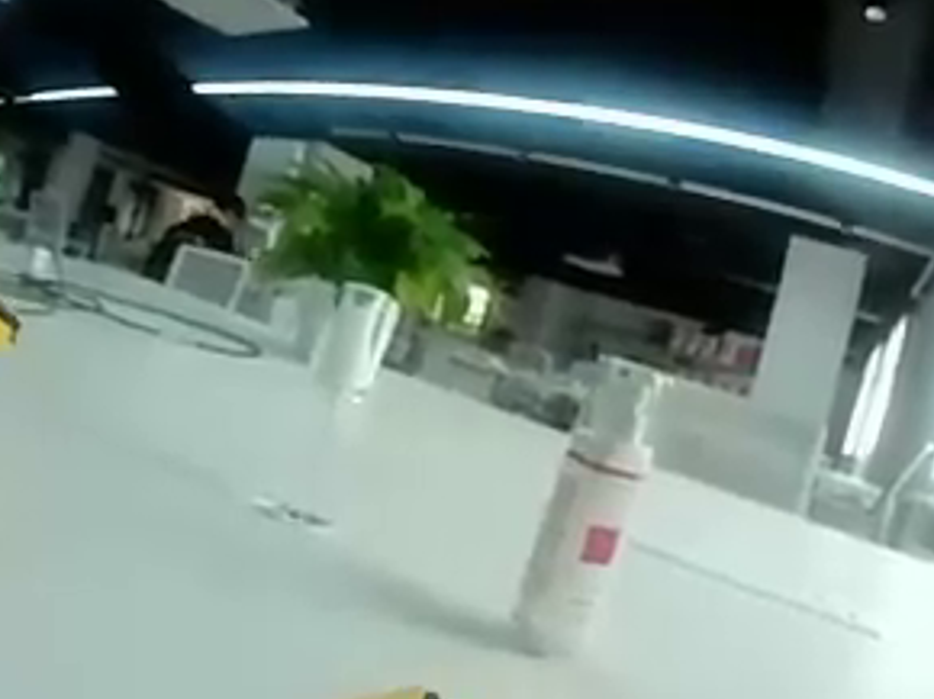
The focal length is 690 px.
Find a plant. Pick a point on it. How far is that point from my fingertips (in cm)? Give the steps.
Where the fingertips would meet: at (515, 652), depth ≈ 12.8 cm
Plant: at (368, 230), depth ≈ 91.7 cm
Ahead = object depth − fingertip depth = 91.7 − 12.8 = 78.9 cm
Right of the fingertips ≈ -13.4 cm
Down from the fingertips ≈ -25.0 cm
Total distance = √(ahead² + right² + down²) = √(78.9² + (-13.4)² + (-25.0)²) = 83.8 cm
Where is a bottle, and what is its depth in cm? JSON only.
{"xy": [581, 536], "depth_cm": 25.7}
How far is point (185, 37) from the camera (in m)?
4.21
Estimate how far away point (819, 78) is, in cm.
288.8
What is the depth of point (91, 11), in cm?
393.4
